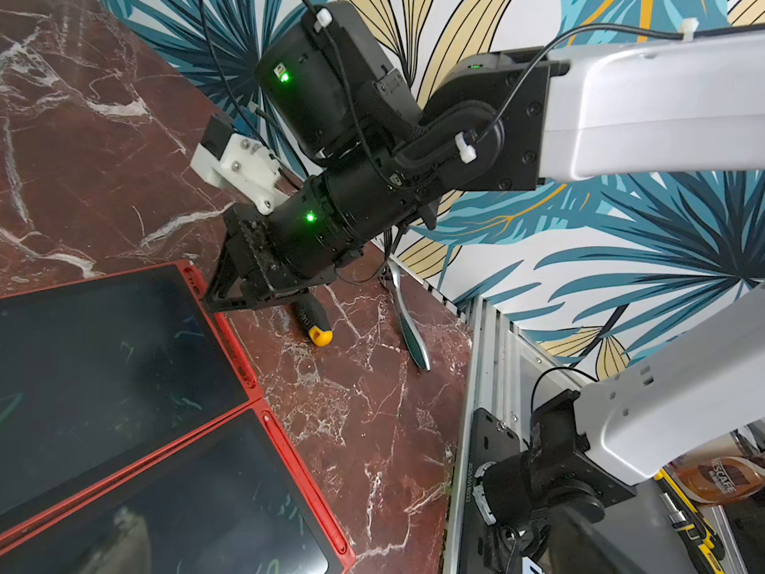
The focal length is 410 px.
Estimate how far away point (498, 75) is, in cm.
20.6
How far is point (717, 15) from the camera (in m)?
0.403
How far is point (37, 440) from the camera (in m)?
0.254
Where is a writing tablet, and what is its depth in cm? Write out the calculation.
Position in the image: (2, 403)
Opposite edges: (1, 298), (82, 496)
Span in the image = √((82 - 1)² + (496 - 298)²) = 214 px
Real span ≈ 14.1 cm
Depth = focal length · real span / span in the image = 410 · 14.1 / 214 = 27.0 cm
